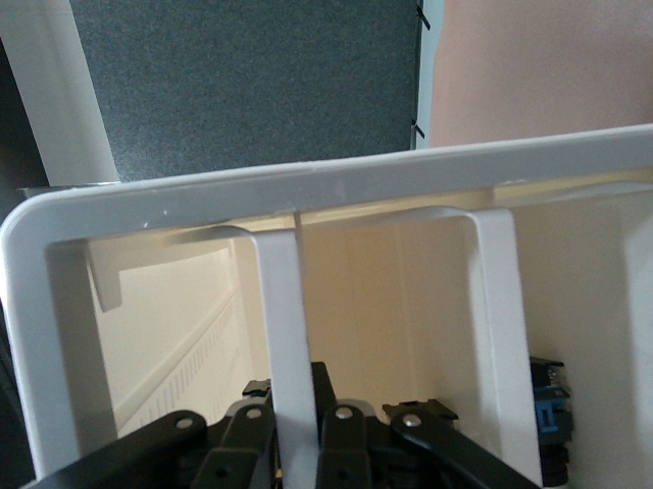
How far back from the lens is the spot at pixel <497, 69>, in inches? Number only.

15.3

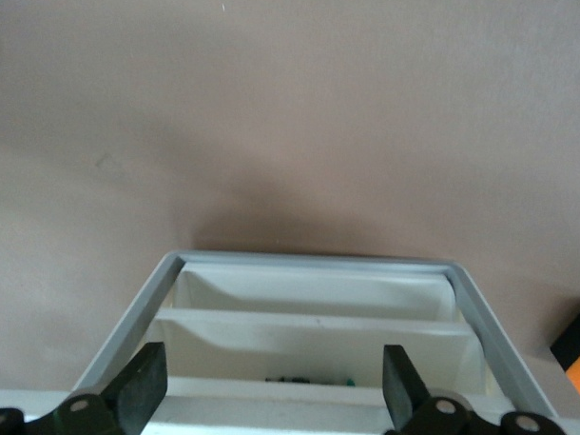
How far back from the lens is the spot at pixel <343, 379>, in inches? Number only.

12.2

